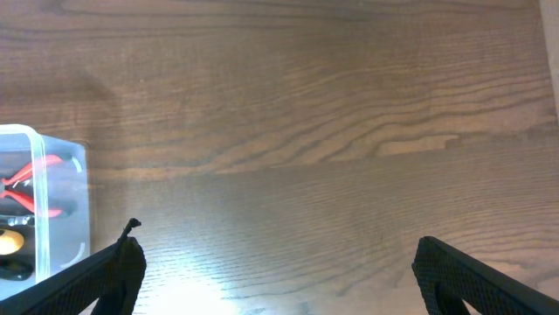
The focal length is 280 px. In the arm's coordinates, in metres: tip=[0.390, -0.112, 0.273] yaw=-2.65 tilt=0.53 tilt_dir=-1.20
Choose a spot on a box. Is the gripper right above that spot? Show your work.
Box: at (44, 193)
Where the gripper would land: (263, 202)
Offset right in the image ≈ -0.214 m
Offset up in the image ≈ 0.014 m
Image right, in the arm's axes = (cos(yaw), sin(yaw)) = (cos(-2.65), sin(-2.65)) = (-0.882, -0.472)
Image up, in the arm's axes = (-sin(yaw), cos(yaw)) = (0.472, -0.882)
Move = offset right * image right + offset up * image up = -0.214 * (-0.882, -0.472) + 0.014 * (0.472, -0.882) = (0.195, 0.089) m
New position = tip + move = (0.390, -0.112) + (0.195, 0.089) = (0.585, -0.023) m
Distance to move = sqrt(0.195^2 + 0.089^2) = 0.214 m
Lined up (within 0.02 m)? 0.214 >= 0.02, so no
